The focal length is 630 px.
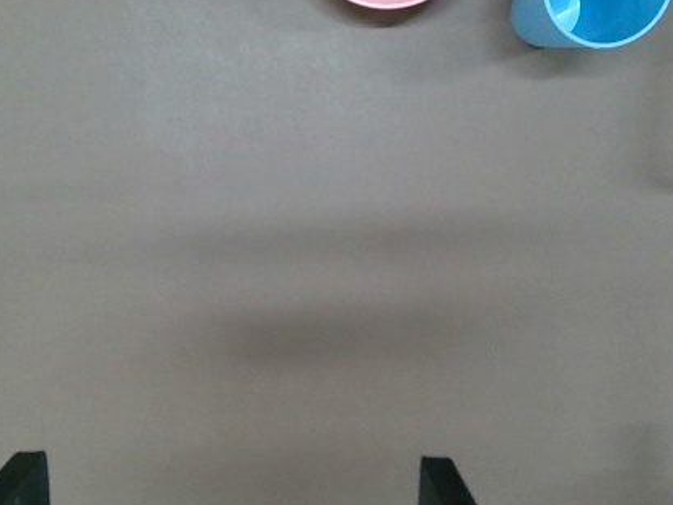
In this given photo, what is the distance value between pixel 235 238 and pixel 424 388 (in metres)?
0.21

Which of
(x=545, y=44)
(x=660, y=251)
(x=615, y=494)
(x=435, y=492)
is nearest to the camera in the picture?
(x=435, y=492)

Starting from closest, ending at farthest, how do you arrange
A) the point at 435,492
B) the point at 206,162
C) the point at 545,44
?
the point at 435,492 → the point at 545,44 → the point at 206,162

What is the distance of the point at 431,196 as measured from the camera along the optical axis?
53.6 cm

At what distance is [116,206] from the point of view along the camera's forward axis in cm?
52.1

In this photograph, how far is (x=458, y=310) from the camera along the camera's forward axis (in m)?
0.56

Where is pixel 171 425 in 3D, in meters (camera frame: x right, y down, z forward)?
(-0.150, 0.157, 0.563)

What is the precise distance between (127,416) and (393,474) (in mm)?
247

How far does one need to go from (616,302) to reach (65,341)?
1.580 ft

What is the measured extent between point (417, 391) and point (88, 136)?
0.36 m

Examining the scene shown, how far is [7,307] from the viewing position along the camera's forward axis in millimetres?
533

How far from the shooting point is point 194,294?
1.772 feet

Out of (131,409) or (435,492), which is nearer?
(435,492)

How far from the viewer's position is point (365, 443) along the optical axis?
57.7 centimetres

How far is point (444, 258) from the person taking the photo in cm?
54.7

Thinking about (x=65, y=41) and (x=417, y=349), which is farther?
(x=417, y=349)

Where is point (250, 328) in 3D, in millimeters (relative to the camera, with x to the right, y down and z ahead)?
(-76, 66, 549)

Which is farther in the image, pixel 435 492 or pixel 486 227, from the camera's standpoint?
pixel 486 227

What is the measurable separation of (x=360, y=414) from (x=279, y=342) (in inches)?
3.89

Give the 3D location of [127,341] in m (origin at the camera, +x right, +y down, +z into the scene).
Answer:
(-0.185, 0.079, 0.545)

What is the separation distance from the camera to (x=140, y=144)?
51.3cm

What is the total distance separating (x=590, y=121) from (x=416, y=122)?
0.14 meters

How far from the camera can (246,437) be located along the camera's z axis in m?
0.57
